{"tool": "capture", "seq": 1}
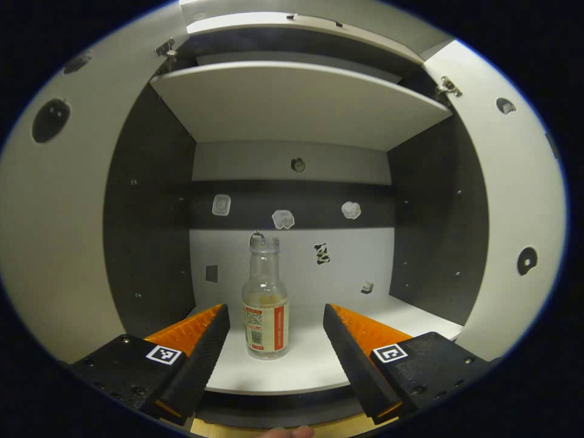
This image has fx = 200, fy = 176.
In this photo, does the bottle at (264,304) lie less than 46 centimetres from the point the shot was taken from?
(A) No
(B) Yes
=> (B)
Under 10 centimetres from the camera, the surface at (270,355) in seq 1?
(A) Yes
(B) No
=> (B)
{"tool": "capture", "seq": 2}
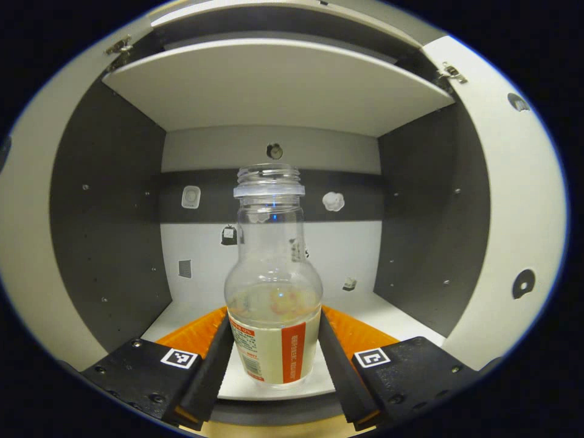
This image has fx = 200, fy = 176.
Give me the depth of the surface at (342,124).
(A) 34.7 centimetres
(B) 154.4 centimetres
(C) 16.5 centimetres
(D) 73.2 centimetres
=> (A)
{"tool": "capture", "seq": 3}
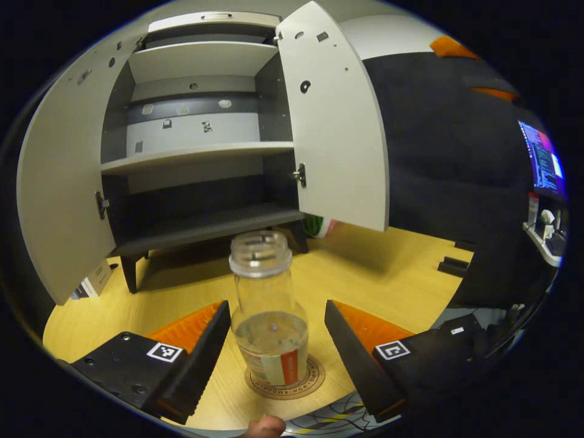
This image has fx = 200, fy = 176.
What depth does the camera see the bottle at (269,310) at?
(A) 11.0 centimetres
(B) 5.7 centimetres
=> (A)
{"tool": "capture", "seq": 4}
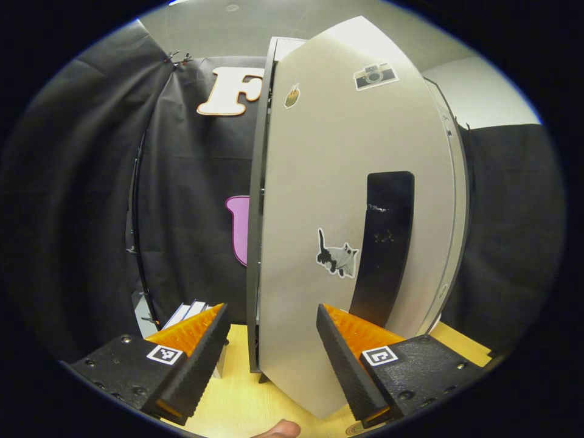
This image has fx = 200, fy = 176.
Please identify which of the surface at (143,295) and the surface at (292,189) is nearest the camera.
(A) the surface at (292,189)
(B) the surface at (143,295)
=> (A)
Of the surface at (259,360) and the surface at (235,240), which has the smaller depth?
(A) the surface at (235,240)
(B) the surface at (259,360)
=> (B)
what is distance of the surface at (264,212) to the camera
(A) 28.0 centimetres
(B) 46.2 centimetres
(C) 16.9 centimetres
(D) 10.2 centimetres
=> (A)
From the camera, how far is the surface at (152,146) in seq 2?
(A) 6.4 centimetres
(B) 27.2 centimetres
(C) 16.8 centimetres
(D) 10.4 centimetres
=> (B)
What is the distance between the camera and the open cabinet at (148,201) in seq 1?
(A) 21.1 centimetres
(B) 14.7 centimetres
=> (A)
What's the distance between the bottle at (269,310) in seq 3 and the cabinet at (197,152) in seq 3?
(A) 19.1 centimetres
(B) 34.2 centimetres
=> (B)
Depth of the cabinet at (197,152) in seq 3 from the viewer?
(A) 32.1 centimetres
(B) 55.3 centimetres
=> (A)
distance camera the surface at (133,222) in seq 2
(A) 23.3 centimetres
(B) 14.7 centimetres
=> (A)
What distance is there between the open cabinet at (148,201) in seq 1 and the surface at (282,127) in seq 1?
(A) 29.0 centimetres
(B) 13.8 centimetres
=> (A)
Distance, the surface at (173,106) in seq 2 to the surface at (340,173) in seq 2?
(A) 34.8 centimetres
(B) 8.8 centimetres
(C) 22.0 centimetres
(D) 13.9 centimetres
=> (A)
